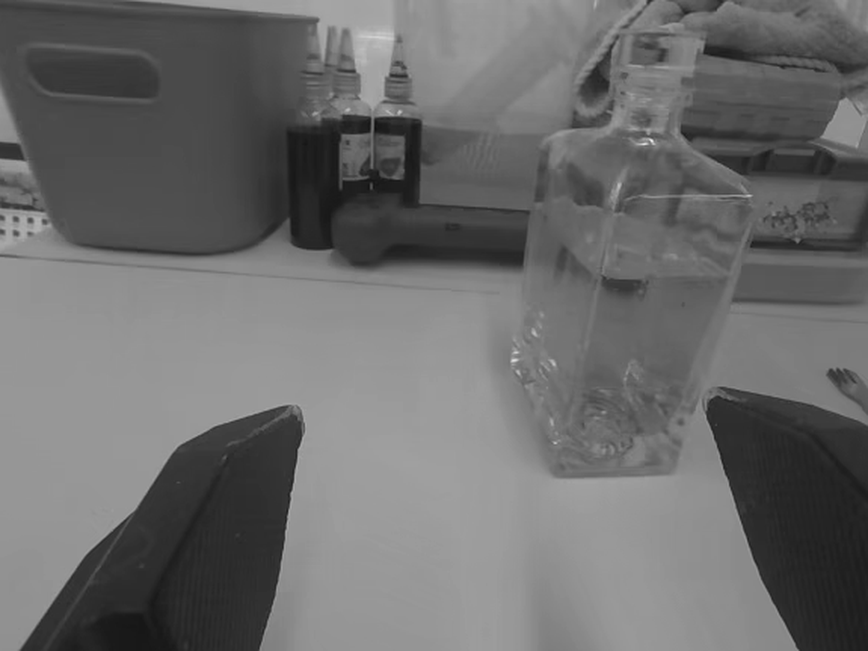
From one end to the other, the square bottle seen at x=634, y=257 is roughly 16 centimetres.
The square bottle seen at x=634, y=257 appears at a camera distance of 20 centimetres.
